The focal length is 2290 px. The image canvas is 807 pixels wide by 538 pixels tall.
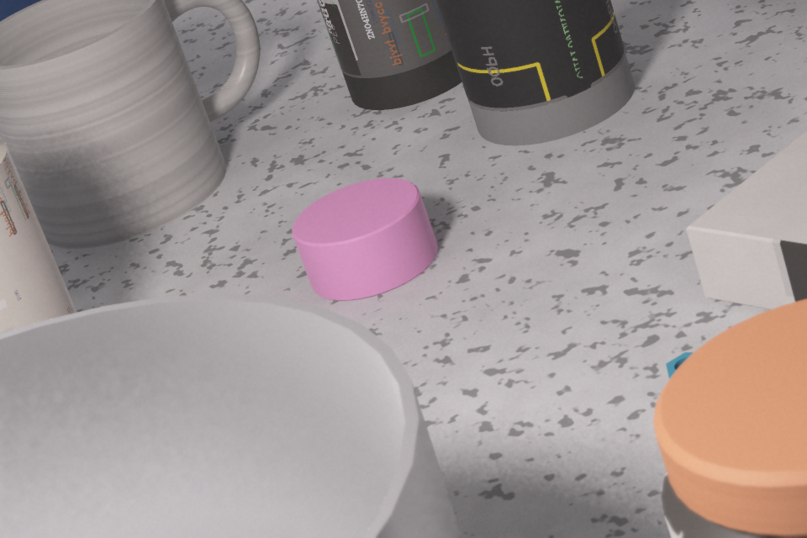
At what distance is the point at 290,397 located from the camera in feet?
1.855

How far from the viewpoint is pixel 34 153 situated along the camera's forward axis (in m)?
0.904

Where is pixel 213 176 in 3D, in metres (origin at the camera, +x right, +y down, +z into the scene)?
(-0.077, -0.038, 0.931)

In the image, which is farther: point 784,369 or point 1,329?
point 1,329

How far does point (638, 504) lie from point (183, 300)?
0.150 metres

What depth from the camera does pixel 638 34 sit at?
94.0 centimetres

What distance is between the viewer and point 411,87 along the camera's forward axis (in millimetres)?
944

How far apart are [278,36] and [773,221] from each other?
418mm

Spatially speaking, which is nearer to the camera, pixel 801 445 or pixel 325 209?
pixel 801 445

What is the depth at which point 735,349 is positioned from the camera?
46.7cm

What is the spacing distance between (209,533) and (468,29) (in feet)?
1.025

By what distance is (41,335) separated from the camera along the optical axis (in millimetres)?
582

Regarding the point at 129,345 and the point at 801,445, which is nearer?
the point at 801,445

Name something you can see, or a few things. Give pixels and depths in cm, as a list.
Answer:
- mug (113, 114): 89.3 cm

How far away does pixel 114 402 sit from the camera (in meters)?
0.589

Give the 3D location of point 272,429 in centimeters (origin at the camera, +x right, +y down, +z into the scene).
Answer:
(-3.3, 4.0, 57.6)

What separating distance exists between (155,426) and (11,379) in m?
0.039

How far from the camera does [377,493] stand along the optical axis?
1.836ft
